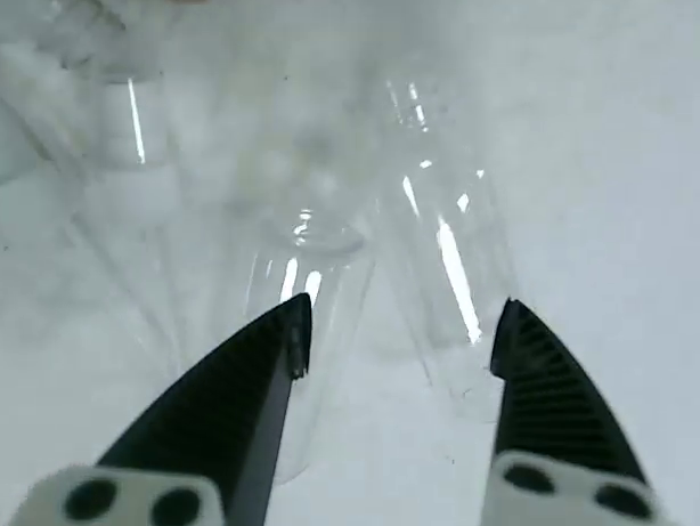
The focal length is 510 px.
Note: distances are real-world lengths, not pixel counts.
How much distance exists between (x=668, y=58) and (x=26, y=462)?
0.276 metres

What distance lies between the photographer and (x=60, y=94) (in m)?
0.160

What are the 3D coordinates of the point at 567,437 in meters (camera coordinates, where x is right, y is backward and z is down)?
(0.037, -0.086, 0.029)

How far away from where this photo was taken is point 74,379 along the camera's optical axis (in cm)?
19.1

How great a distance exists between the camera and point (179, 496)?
7.3 centimetres

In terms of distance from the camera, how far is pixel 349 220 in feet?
0.600

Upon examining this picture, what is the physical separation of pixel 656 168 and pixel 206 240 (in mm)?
165

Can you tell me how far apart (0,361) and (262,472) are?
14.0 cm

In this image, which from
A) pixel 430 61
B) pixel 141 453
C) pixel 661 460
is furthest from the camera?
pixel 661 460

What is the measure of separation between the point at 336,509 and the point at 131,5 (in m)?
0.209

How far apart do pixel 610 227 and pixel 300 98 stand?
0.409ft

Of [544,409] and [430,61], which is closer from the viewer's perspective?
[544,409]

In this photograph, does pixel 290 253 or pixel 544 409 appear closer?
pixel 544 409

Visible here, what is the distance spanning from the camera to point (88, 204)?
0.564ft

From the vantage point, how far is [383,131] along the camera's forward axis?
17.5cm

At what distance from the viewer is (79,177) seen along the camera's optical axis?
0.552 ft

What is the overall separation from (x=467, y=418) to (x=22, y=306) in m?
0.175

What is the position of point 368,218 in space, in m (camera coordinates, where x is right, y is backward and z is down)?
(0.007, -0.183, -0.016)

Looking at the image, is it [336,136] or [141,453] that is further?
[336,136]

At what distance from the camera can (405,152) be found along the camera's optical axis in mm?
178

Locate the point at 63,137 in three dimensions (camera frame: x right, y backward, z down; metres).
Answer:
(-0.090, -0.164, -0.040)

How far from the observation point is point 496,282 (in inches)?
7.77

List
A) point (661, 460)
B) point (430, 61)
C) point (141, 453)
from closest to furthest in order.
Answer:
point (141, 453) < point (430, 61) < point (661, 460)
